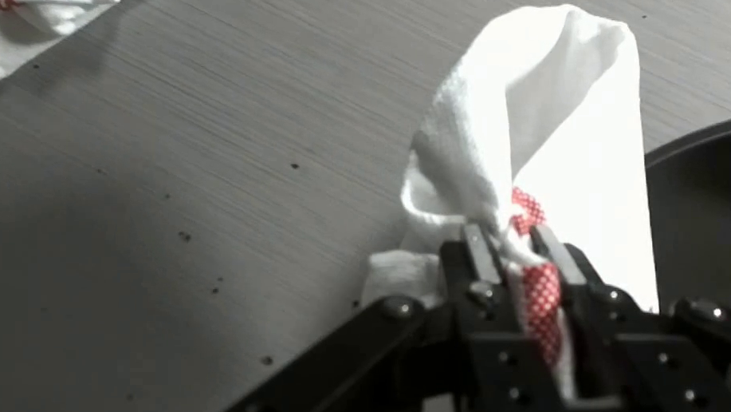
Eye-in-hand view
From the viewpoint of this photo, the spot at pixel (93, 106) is forty-two centimetres away.
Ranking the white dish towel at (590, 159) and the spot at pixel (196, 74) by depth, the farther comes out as the spot at pixel (196, 74).
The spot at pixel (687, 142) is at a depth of twenty-seven centimetres.
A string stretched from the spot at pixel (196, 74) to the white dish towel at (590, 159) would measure thirty centimetres.
